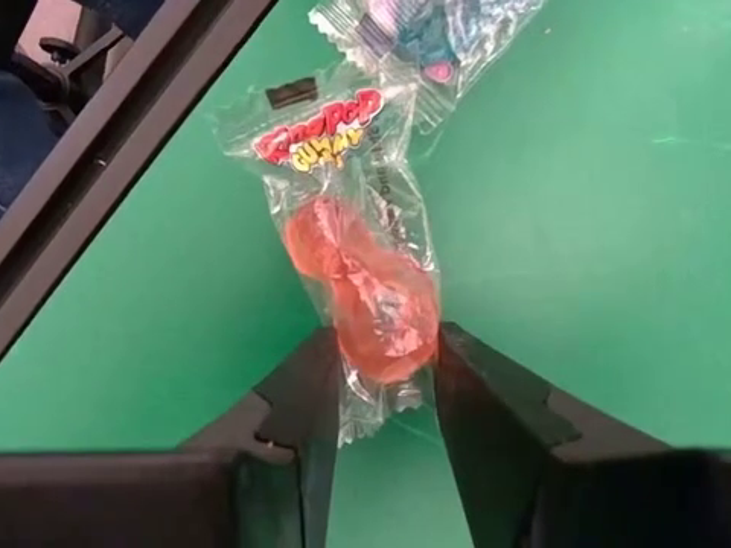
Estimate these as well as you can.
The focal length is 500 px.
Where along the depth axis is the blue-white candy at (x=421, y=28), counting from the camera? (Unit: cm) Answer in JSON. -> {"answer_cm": 10.0}
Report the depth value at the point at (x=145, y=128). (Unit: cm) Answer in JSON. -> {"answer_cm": 10.8}
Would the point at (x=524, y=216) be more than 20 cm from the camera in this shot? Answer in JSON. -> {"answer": false}
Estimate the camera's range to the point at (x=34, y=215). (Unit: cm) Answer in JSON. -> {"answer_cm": 10.8}
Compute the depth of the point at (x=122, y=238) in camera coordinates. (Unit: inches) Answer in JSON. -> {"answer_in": 4.3}
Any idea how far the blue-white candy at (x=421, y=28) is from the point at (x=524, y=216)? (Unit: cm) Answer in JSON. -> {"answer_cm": 4.5}
